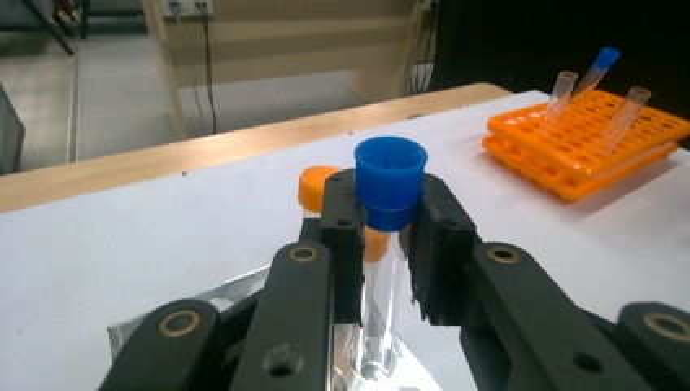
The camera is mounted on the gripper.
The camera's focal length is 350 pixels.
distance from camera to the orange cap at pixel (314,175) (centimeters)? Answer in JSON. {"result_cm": 14.0}
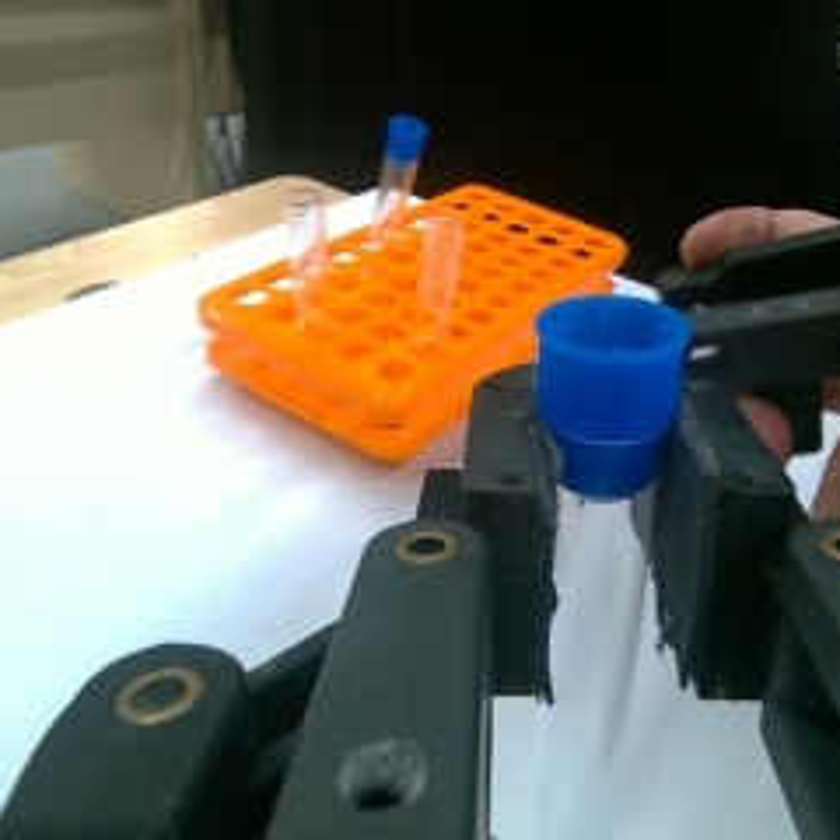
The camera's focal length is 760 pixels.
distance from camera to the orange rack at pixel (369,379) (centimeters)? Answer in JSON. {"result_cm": 32.2}
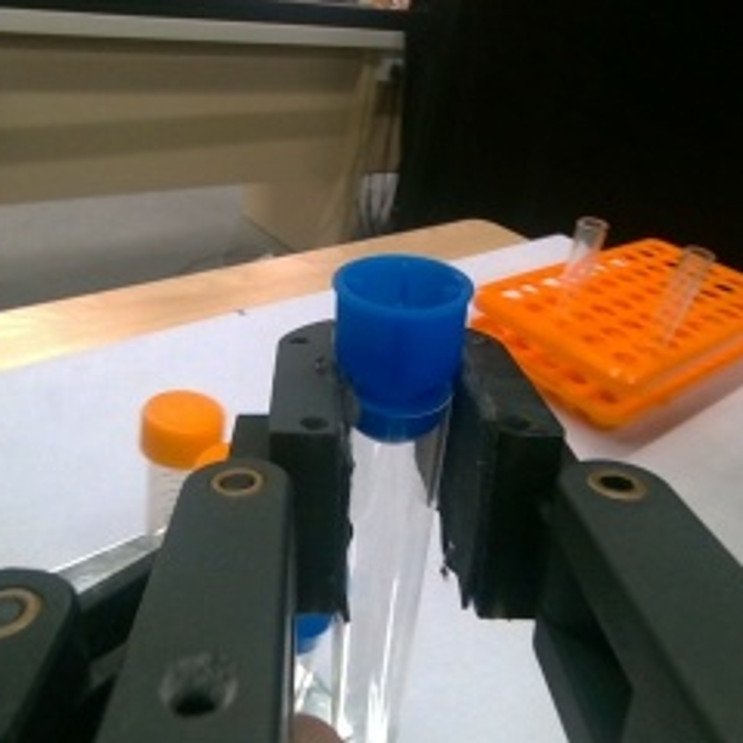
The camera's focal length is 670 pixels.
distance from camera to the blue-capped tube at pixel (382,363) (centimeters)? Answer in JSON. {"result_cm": 9.2}
